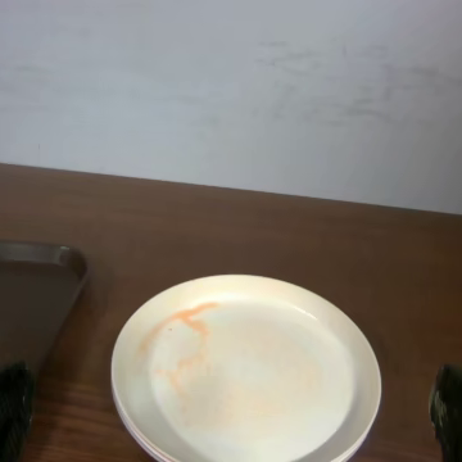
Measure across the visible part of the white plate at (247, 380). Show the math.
Actual size ≈ 18.8 cm
Edges: (112, 368), (377, 368)
Size in the image = 377 - 112 = 265 px
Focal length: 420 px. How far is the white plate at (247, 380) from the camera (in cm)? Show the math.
Distance from the camera = focal length × actual size / size in the image = 420 × 18.8 / 265 = 29.8 cm
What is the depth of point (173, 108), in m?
0.585
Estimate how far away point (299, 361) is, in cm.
32.0
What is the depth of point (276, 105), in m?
0.568
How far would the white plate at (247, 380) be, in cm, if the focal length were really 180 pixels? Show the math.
Distance from the camera = focal length × actual size / size in the image = 180 × 18.8 / 265 = 12.8 cm
